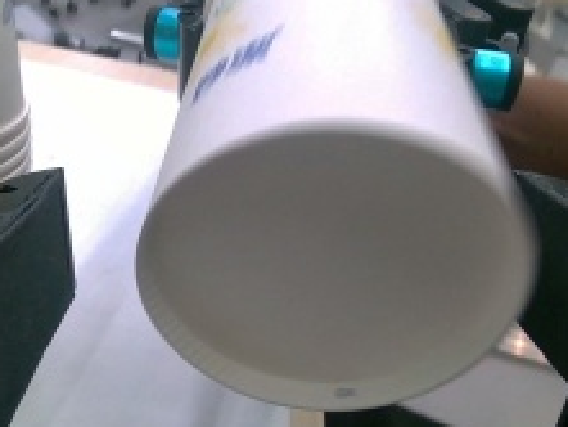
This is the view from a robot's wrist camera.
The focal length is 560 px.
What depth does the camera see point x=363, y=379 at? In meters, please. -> 0.101
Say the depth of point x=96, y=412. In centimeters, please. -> 20.4
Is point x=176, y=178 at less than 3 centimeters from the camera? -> no
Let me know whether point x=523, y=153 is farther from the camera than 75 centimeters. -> no
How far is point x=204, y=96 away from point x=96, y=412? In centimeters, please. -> 16.4
